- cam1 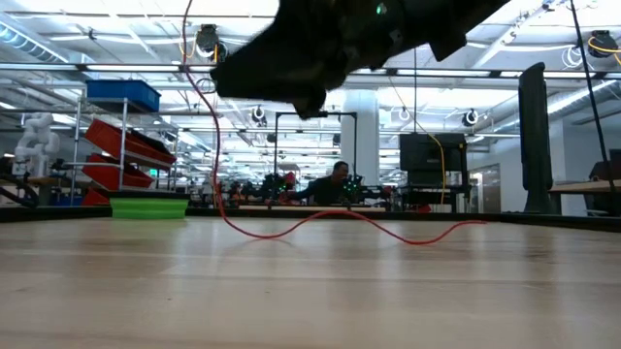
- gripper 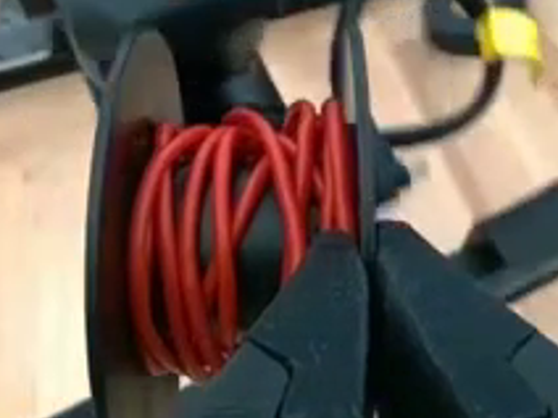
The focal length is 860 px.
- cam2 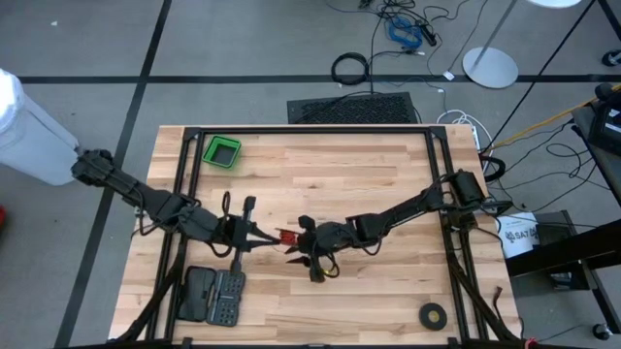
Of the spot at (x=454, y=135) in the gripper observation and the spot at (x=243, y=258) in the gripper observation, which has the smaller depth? spot at (x=243, y=258) in the gripper observation
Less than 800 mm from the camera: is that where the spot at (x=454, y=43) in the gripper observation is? yes
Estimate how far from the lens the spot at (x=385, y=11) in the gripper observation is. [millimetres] 662
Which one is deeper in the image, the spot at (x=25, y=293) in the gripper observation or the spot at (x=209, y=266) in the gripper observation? spot at (x=25, y=293) in the gripper observation
